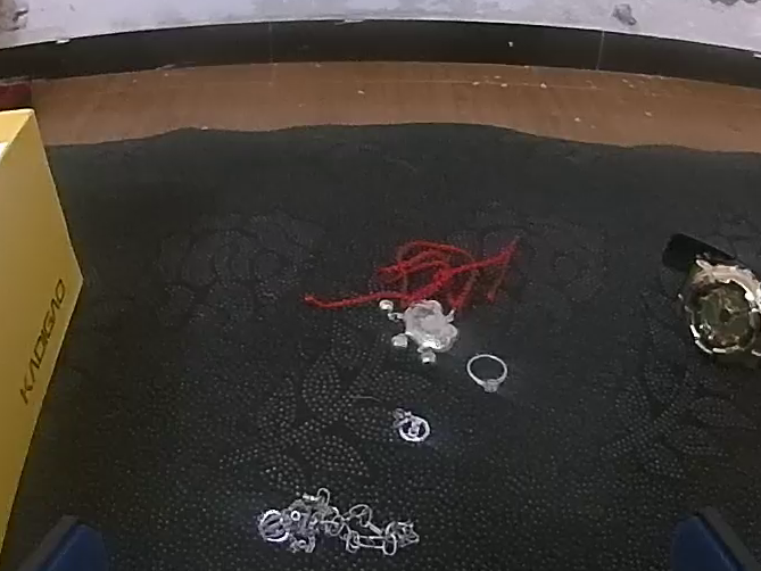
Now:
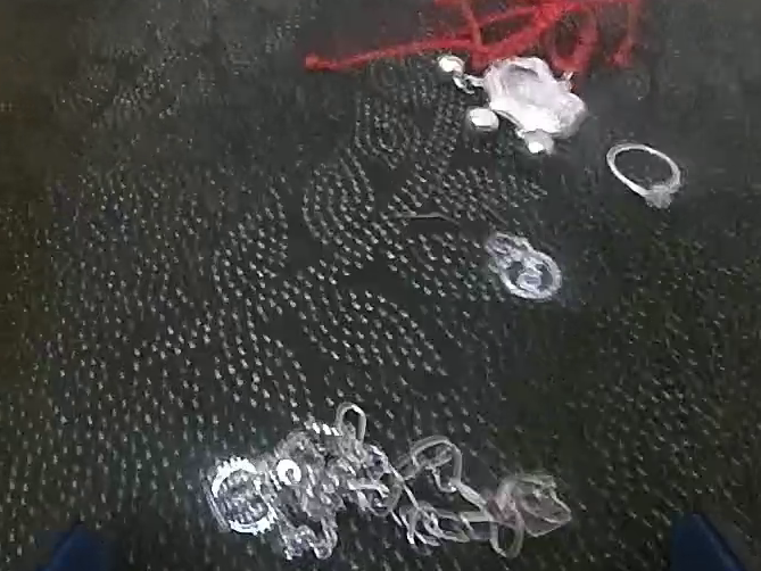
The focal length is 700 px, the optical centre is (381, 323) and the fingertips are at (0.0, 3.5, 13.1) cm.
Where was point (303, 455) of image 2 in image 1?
[301, 509]
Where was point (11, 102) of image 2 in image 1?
[128, 305]
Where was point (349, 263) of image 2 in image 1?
[325, 421]
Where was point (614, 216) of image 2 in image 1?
[465, 397]
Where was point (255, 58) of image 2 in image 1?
[276, 292]
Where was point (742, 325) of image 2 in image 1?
[526, 459]
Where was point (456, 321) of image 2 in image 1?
[375, 451]
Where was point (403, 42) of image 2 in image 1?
[362, 292]
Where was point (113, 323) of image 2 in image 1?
[207, 446]
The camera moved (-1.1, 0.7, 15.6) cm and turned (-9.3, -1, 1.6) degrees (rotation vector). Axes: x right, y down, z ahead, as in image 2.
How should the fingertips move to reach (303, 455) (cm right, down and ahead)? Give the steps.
Same point in image 1: (301, 509)
Lens distortion: too large to triangulate
Depth by eye ≈ 12.4 cm
Right of the camera = (x - centre x) · depth / focal length = (303 - 381) · 12.4 / 700 = -1.4 cm
Down from the camera = (y - centre y) · depth / focal length = (455 - 323) · 12.4 / 700 = 2.3 cm
From the fingertips = (right, down, depth) - fingertips = (-1.4, 2.3, 12.4) - (0.0, 3.5, 13.1) = (-1.4, -1.2, -0.7) cm
Is that point where the fingertips would close? maybe
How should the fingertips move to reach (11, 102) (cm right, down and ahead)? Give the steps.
Same point in image 1: (128, 305)
Lens distortion: too large to triangulate
Depth by eye ≈ 19.1 cm
Right of the camera ≈ -11.7 cm
Down from the camera ≈ -7.0 cm
From the fingertips = (right, down, depth) - fingertips = (-11.7, -7.0, 19.1) - (0.0, 3.5, 13.1) = (-11.7, -10.5, 6.0) cm
Is that point where the fingertips would close? no
